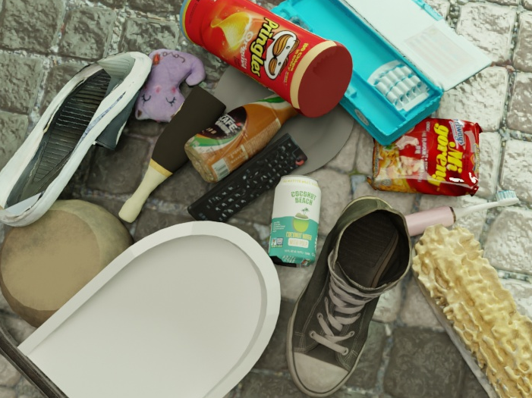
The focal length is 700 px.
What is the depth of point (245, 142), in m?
0.794
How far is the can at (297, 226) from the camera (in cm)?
81.1
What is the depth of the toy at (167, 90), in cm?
86.8
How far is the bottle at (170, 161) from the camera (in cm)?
84.2
